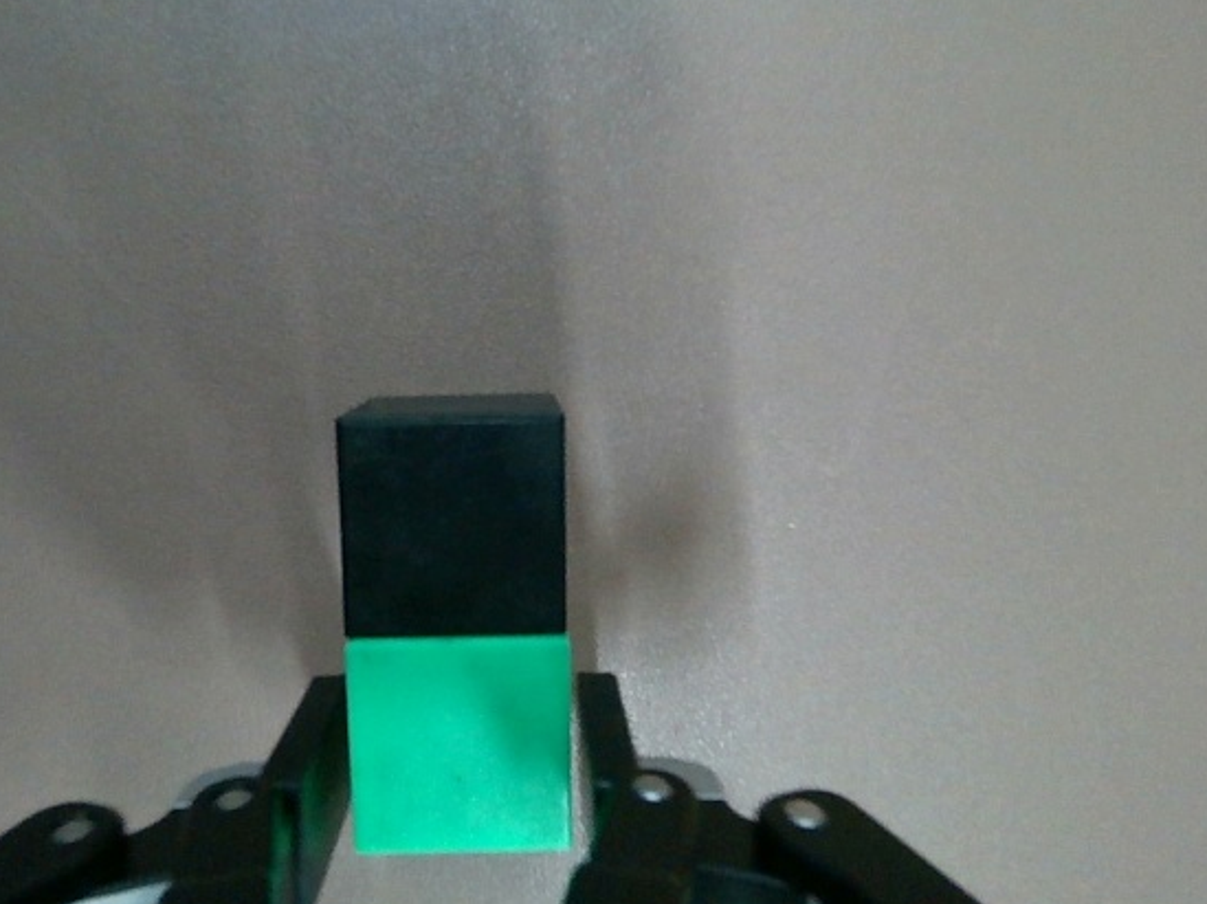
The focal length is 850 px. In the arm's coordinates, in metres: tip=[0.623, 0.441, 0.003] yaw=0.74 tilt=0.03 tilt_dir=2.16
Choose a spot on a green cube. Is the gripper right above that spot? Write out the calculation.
Green cube: at (462, 737)
Where the gripper would land: (463, 718)
Offset right in the picture ≈ 0.002 m
Offset up in the picture ≈ 0.011 m (measured in the arm's xy plane; from this camera angle, the point appears below the landing spot)
Picture right, in the arm's axes = (cos(yaw), sin(yaw)) = (cos(0.74), sin(0.74)) = (0.738, 0.674)
Picture up, in the arm's axes = (-sin(yaw), cos(yaw)) = (-0.674, 0.738)
Move = offset right × picture right + offset up × picture up = 0.002 × (0.738, 0.674) + 0.011 × (-0.674, 0.738) = (-0.006, 0.009) m
Goal = tip + move = (0.623, 0.441) + (-0.006, 0.009) = (0.617, 0.450) m
Length of the move = √((-0.006)² + 0.009²) = 0.011 m
Lined up (within 0.02 m)? 0.011 < 0.02, so yes
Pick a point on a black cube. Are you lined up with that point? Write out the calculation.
Black cube: at (453, 513)
Where the gripper would land: (463, 718)
Offset right in the picture ≈ 0.001 m
Offset up in the picture ≈ 0.047 m
Picture right, in the arm's axes = (cos(yaw), sin(yaw)) = (cos(0.74), sin(0.74)) = (0.738, 0.674)
Picture up, in the arm's axes = (-sin(yaw), cos(yaw)) = (-0.674, 0.738)
Move = offset right × picture right + offset up × picture up = 0.001 × (0.738, 0.674) + 0.047 × (-0.674, 0.738) = (-0.031, 0.035) m
Goal = tip + move = (0.623, 0.441) + (-0.031, 0.035) = (0.592, 0.476) m
Length of the move = √((-0.031)² + 0.035²) = 0.047 m
Lined up (within 0.02 m)? 0.047 ≥ 0.02, so no
